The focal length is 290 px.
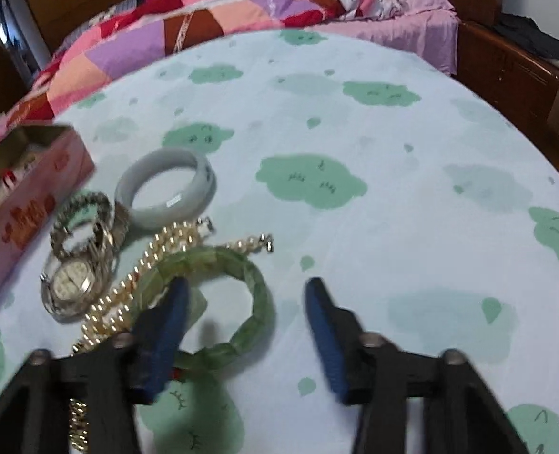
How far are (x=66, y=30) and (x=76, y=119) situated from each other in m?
3.082

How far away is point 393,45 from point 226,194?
1016 mm

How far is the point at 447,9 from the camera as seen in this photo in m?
0.889

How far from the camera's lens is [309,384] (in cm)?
11.1

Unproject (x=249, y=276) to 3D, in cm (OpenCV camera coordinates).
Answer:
(-1.4, 2.4, 13.8)

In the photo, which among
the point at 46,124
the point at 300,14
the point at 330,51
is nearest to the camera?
the point at 46,124

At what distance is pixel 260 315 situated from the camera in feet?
0.403

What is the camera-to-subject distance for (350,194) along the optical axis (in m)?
0.170

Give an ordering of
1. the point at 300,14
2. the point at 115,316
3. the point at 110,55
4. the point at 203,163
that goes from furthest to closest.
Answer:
the point at 300,14 → the point at 110,55 → the point at 203,163 → the point at 115,316

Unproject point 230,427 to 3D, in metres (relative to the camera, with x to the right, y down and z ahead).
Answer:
(-0.018, 0.085, 0.101)

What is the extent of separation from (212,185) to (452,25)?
1.330m

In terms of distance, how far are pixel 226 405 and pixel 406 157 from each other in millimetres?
178

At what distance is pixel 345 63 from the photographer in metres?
0.268

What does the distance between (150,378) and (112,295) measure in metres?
0.098

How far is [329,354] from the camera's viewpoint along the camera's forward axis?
87 millimetres

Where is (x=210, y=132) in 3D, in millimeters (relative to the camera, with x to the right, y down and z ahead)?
(-56, -79, 229)

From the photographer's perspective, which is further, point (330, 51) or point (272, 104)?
point (330, 51)

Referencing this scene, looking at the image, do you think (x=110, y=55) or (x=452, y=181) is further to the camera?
(x=110, y=55)

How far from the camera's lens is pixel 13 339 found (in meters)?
0.125

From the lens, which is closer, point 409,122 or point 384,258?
point 384,258

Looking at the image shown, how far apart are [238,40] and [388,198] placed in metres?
0.322

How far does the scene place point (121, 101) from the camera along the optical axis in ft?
0.970

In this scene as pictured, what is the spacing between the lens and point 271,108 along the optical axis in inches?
9.24
